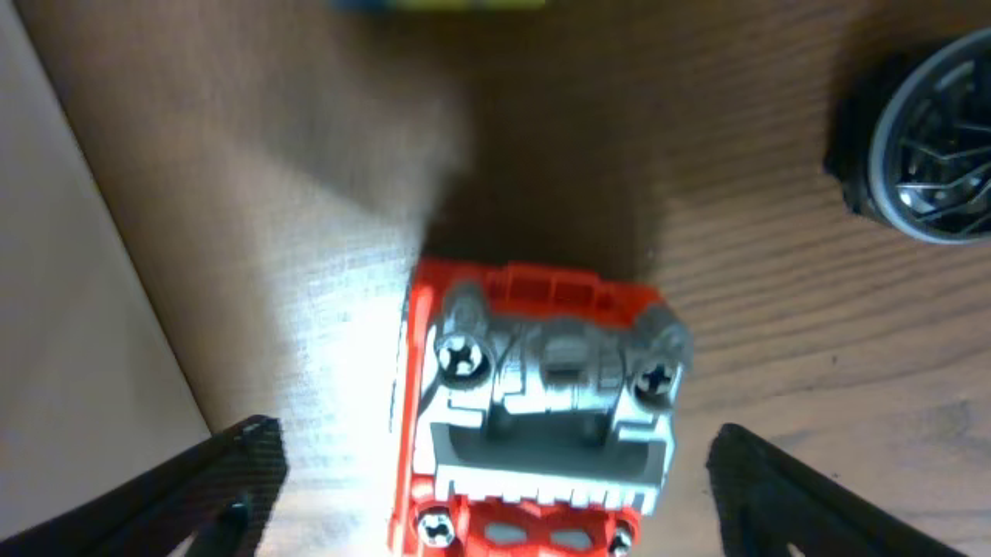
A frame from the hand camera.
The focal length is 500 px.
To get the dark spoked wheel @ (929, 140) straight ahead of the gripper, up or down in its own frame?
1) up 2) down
1

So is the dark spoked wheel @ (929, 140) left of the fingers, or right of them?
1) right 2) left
1

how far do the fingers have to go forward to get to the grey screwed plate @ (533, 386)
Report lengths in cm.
1.0 cm

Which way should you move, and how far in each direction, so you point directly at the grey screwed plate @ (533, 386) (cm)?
0.8 cm right, 1.0 cm up

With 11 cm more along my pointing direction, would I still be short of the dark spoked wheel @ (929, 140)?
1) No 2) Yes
1

